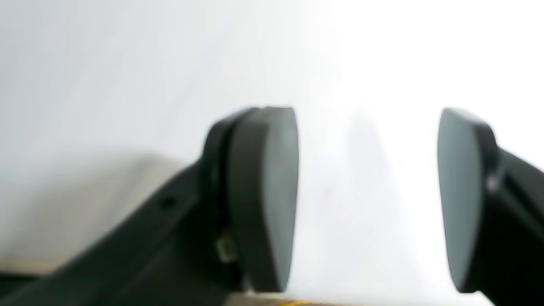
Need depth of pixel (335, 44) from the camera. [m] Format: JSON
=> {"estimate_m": 0.177}
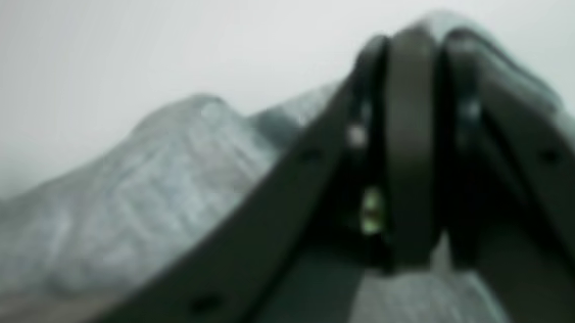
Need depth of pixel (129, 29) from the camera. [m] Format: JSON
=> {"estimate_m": 0.451}
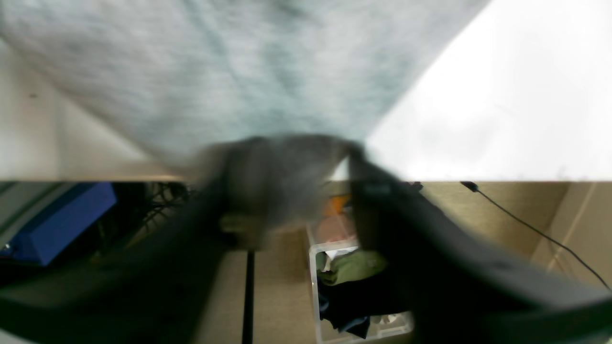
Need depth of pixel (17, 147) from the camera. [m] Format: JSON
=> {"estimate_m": 0.099}
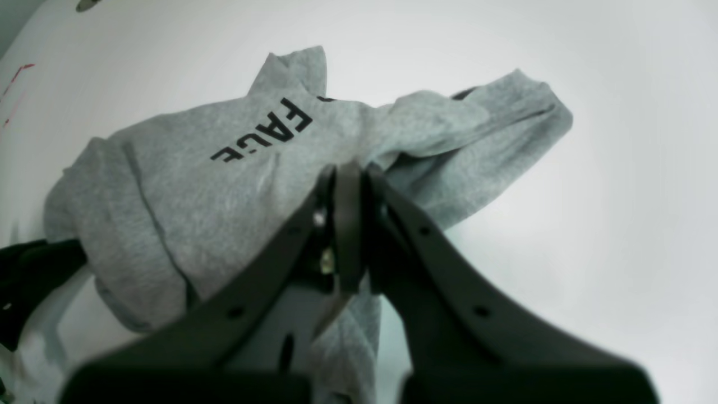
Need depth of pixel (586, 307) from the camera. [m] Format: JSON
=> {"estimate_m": 0.201}
